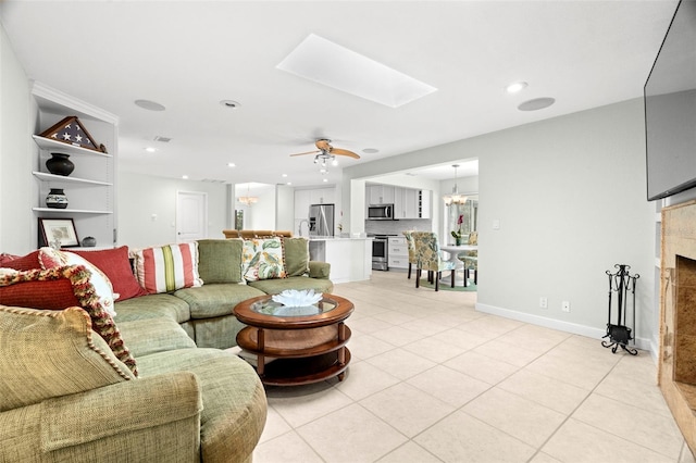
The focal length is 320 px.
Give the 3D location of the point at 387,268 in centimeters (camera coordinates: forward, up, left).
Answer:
(789, -93, -98)

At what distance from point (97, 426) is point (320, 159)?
3.99m

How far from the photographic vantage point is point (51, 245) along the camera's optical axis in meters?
2.94

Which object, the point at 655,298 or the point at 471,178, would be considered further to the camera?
the point at 471,178

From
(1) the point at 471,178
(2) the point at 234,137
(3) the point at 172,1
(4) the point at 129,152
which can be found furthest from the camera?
(1) the point at 471,178

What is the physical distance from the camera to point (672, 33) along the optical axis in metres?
1.68

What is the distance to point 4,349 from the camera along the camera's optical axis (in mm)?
743

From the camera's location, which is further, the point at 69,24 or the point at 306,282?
the point at 306,282

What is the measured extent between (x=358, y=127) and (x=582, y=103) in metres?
2.26

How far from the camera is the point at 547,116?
3.38 metres

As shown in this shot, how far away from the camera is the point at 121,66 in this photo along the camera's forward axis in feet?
8.00

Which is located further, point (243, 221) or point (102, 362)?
point (243, 221)

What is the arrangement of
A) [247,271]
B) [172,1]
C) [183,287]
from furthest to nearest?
[247,271] → [183,287] → [172,1]

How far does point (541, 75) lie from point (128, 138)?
4992 mm

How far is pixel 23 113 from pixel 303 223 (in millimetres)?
7525

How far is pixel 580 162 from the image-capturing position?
320 cm

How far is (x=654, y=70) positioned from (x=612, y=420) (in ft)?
7.05

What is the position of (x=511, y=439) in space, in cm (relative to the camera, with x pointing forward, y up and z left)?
(159, -103, -81)

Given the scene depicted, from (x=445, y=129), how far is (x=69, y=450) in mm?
4034

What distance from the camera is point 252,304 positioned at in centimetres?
230

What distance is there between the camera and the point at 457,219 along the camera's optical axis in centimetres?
786

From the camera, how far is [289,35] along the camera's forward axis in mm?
2018

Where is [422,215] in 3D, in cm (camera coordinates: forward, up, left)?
(783, 39, -183)
